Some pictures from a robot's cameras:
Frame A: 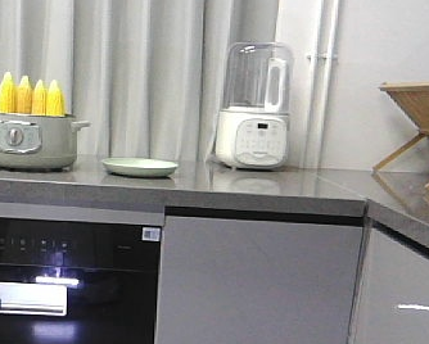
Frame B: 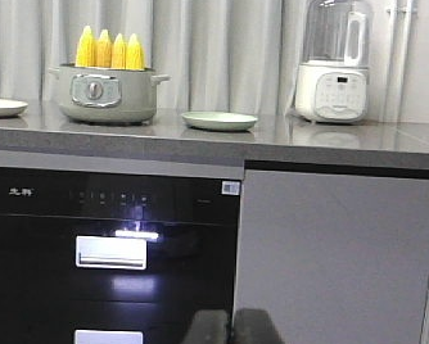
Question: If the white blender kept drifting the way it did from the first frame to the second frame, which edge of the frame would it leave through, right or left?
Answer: Right.

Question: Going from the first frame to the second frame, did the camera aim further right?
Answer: No.

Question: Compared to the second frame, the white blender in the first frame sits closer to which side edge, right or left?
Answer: Left.

